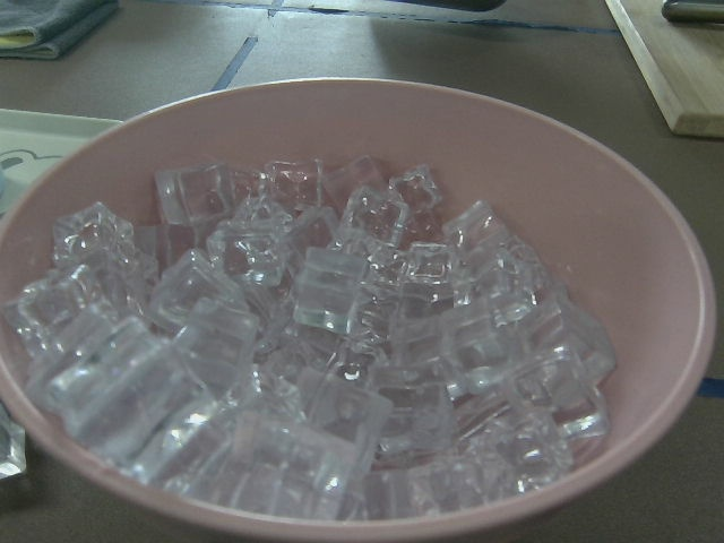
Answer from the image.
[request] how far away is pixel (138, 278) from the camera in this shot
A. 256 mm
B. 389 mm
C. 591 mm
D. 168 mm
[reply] D
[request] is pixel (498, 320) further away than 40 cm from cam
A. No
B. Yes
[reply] A
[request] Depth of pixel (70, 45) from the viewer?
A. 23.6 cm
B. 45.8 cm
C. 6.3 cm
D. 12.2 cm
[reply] B
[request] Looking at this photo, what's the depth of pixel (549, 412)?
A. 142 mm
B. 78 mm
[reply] A
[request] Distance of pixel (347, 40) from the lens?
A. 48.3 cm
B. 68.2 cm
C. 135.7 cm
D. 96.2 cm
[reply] A
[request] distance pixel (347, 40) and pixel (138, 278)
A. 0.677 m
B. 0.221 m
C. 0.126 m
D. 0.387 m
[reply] D
